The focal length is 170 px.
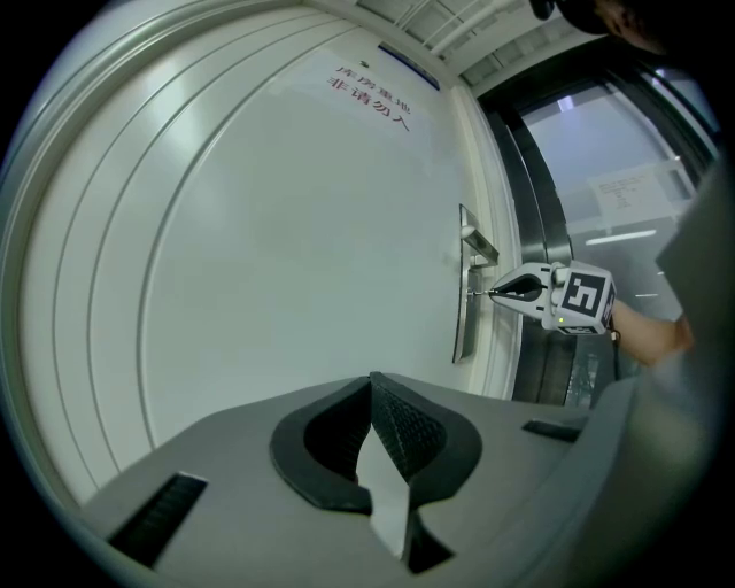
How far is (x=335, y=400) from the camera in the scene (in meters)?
0.076

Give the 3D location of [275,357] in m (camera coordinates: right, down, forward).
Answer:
(-0.093, 0.064, 0.148)

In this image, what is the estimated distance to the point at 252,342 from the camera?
0.453 feet

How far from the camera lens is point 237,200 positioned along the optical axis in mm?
134

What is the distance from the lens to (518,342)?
35.9 cm

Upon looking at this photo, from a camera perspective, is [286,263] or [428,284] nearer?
[286,263]

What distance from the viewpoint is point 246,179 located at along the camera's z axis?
13.7 centimetres

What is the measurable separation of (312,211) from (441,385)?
0.332m

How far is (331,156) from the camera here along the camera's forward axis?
18.9 cm

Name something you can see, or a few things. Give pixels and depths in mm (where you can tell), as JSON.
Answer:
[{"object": "dark glass panel", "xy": [620, 195]}, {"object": "lock plate", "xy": [463, 310], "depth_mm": 307}]

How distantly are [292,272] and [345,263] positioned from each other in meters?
0.059

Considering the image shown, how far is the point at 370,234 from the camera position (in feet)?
0.698

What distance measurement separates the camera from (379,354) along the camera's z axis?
0.210m

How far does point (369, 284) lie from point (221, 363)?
176mm

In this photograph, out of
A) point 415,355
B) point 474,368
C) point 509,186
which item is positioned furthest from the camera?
point 509,186

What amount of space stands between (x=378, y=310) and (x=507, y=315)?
33.7cm

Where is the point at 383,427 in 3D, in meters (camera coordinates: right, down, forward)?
(0.007, 0.084, 0.090)

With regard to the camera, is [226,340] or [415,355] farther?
[415,355]
